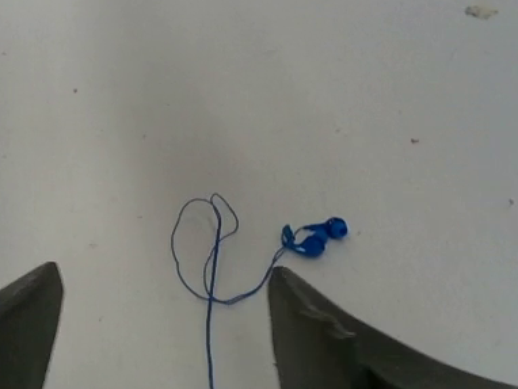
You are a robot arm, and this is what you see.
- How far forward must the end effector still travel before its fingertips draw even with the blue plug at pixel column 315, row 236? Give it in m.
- Looks like 0.161 m.
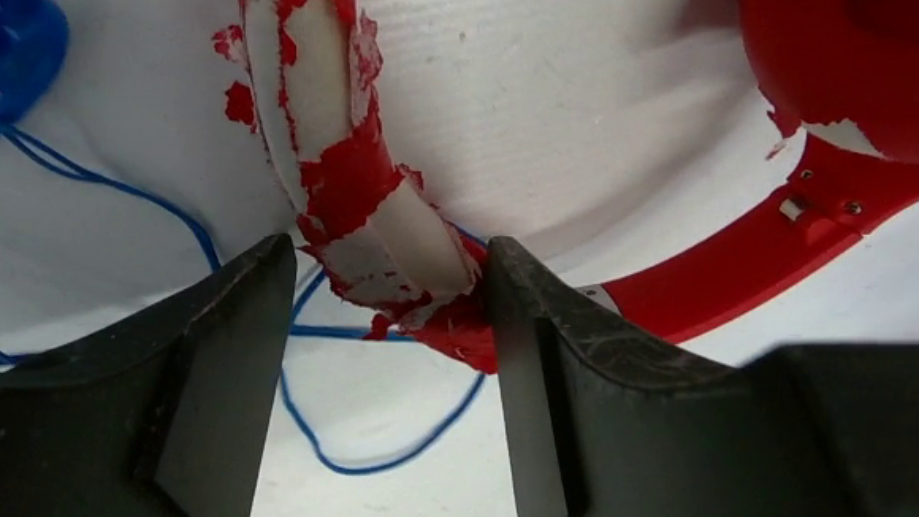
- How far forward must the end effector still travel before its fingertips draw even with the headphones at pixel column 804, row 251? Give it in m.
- Looks like 0.006 m.
